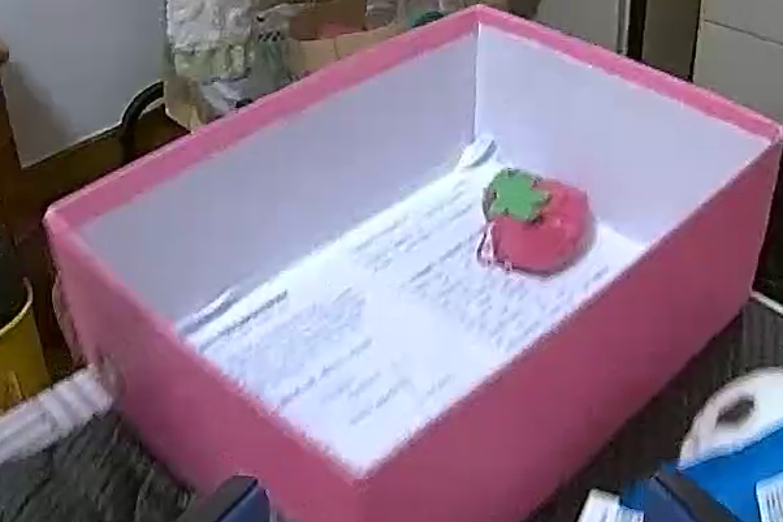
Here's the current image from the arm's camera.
how wide the strawberry plush is in centimeters? No need to be exact. Spell it out. six centimetres
Please compute the straight-line distance between the pink box seen at (210, 241) and the strawberry plush seen at (535, 218). Give it in centimeters. No need to be exact. Spell it out. seventeen centimetres
How far does the strawberry plush lie from the point of view of this shot in centimeters? No need to be exact. Spell it out. fifty-one centimetres
